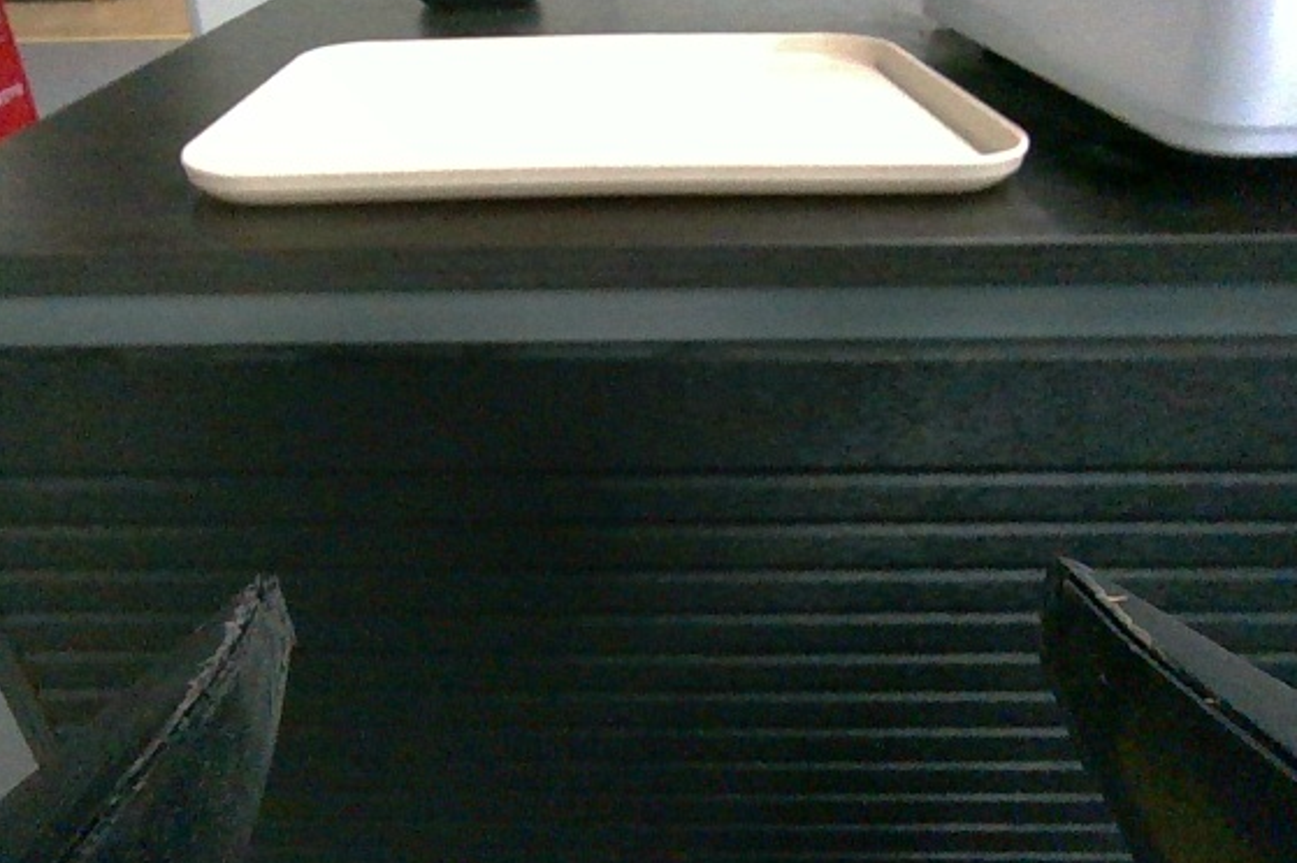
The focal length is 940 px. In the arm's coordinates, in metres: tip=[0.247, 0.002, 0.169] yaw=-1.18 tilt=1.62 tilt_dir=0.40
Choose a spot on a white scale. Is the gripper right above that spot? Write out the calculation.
White scale: at (1161, 42)
Going straight down, the gripper lands at: (646, 851)
Error right in the image: about 0.184 m
Error up in the image: about 0.243 m
Image right, in the arm's axes = (cos(yaw), sin(yaw)) = (cos(-1.18), sin(-1.18)) = (0.381, -0.925)
Image up, in the arm's axes = (-sin(yaw), cos(yaw)) = (0.925, 0.381)
Move = error right * image right + error up * image up = 0.184 * (0.381, -0.925) + 0.243 * (0.925, 0.381) = (0.295, -0.078) m
Goal = tip + move = (0.247, 0.002) + (0.295, -0.078) = (0.542, -0.076) m
Length of the move = sqrt(0.295^2 + (-0.078)^2) = 0.305 m
Lined up (within 0.02 m)? 0.305 >= 0.02, so no
